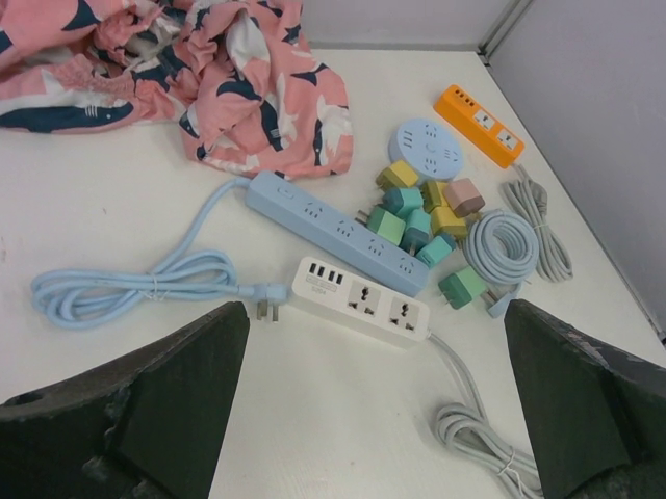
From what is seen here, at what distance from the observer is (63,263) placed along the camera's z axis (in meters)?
0.442

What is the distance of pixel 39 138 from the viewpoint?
0.490 metres

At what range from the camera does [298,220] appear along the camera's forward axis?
50.6 centimetres

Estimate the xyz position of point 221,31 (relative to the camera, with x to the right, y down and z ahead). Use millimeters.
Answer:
(-121, -239, 507)

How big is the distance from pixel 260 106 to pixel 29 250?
28.4 cm

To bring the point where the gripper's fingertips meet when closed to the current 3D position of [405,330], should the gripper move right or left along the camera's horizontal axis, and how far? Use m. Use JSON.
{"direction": "right", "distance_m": 0.065}

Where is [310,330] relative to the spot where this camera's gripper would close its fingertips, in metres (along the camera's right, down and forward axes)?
(-0.037, 0.067, 0.338)

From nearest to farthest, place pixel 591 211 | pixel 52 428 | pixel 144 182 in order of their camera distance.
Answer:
pixel 52 428 → pixel 144 182 → pixel 591 211

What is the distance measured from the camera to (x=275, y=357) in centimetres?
46.1

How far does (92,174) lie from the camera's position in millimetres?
491

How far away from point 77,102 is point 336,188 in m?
0.292

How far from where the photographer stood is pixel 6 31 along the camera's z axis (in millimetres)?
454

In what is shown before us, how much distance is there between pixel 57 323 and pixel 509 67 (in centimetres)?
86.7

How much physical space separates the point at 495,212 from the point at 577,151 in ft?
1.072

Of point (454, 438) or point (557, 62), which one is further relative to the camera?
point (557, 62)

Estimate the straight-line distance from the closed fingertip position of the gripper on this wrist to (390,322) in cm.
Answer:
34.6

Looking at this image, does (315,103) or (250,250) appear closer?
(250,250)

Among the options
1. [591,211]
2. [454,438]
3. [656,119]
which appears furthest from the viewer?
[591,211]

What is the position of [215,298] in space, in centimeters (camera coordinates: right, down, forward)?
(-11.7, 5.0, 46.9)

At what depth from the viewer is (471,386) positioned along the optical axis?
0.506 metres

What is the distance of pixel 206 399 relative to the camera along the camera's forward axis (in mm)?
116

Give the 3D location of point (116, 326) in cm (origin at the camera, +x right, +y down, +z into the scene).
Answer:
(-19.6, 7.1, 43.0)

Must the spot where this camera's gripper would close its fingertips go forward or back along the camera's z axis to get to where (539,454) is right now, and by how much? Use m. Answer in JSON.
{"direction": "back", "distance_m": 0.037}

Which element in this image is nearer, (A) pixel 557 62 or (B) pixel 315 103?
(B) pixel 315 103

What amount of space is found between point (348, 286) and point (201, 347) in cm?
38.0

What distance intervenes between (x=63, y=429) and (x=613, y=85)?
870mm

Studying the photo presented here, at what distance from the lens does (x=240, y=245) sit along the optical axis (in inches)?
19.91
